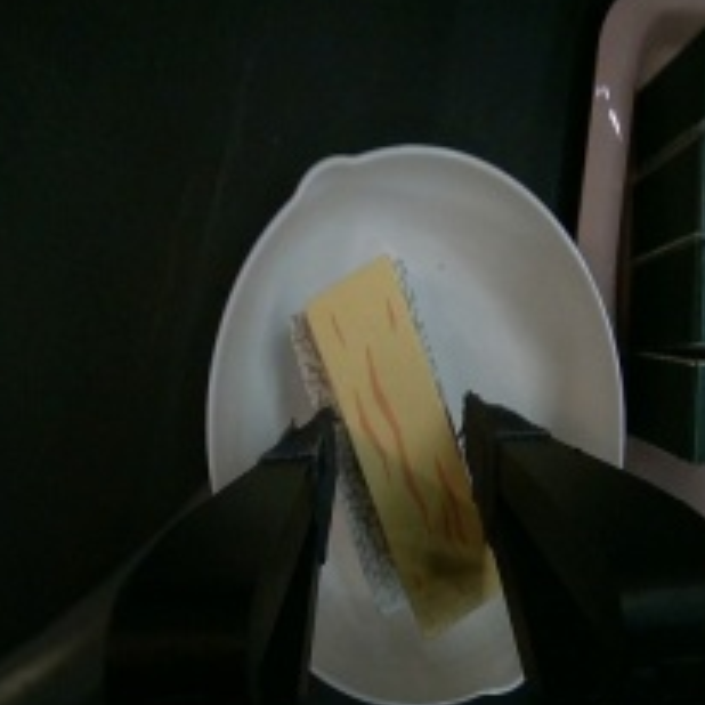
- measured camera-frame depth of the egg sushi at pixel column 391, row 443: 14.0 centimeters
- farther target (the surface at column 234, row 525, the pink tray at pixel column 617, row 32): the pink tray at pixel column 617, row 32
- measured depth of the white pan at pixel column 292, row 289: 16.3 centimeters
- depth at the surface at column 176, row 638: 7.1 centimeters
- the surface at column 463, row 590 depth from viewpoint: 13.9 centimeters
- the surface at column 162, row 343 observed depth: 17.4 centimeters
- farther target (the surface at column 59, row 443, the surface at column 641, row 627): the surface at column 59, row 443
